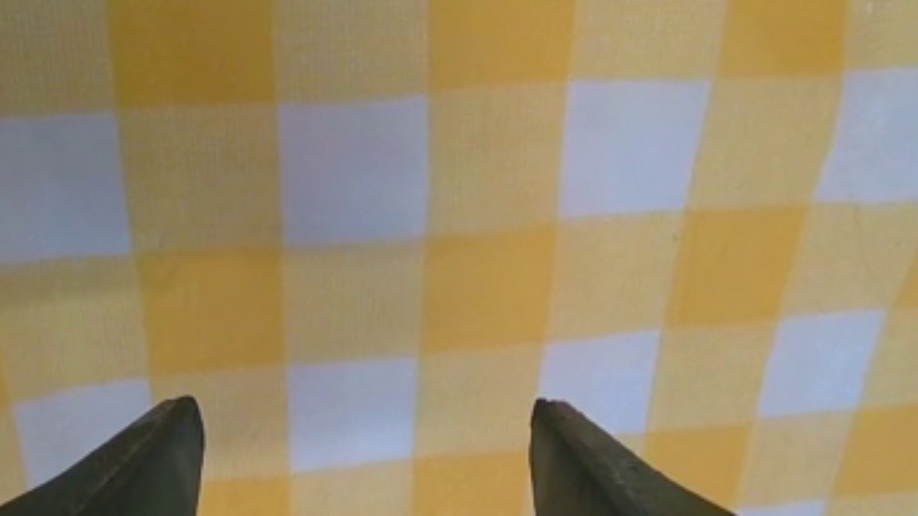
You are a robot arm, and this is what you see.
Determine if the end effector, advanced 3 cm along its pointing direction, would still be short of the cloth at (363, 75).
yes
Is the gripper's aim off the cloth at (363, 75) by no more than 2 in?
yes
